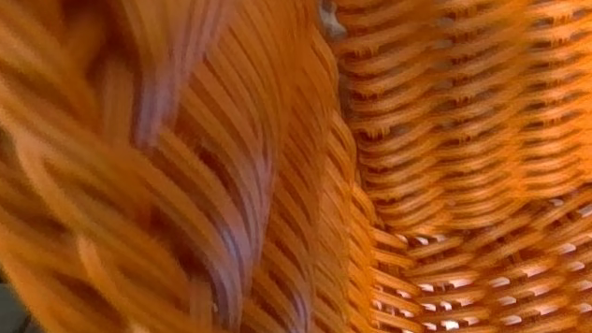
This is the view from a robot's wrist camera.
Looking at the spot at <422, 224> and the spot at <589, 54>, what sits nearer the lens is the spot at <589, 54>.
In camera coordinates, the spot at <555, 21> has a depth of 15.3 cm.
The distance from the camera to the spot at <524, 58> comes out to 15.8 cm.
